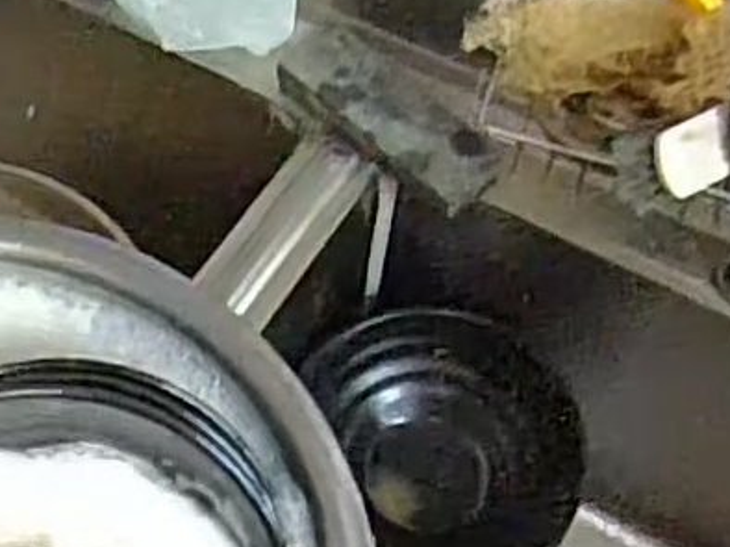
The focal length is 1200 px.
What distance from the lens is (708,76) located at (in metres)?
0.621

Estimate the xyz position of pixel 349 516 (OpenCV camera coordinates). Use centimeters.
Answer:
(-0.7, 9.8, 48.7)

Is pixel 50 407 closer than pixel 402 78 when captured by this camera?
Yes

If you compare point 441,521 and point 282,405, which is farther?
point 441,521

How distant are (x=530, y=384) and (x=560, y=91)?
0.733 feet

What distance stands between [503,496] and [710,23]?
348mm

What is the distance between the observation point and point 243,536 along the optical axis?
0.492 meters

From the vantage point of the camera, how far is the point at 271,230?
0.722 meters

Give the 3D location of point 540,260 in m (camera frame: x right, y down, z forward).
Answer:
(0.113, -0.008, 0.801)

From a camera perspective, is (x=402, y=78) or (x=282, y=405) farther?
(x=402, y=78)

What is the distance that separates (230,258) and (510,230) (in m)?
0.199

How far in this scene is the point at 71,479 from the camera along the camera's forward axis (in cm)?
49.8

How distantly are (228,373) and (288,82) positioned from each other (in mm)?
294

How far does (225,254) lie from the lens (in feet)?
2.344

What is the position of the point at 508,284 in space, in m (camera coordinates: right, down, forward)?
(0.093, 0.007, 0.809)

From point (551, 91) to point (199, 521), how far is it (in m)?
0.311

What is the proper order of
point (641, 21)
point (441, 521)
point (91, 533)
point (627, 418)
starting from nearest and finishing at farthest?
point (91, 533) < point (641, 21) < point (441, 521) < point (627, 418)

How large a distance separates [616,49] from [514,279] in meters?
0.203

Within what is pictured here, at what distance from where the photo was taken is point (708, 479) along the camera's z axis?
3.060ft

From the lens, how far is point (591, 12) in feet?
2.079

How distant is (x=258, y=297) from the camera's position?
699mm

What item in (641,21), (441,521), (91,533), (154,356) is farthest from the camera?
(441,521)

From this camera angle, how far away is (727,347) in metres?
0.917
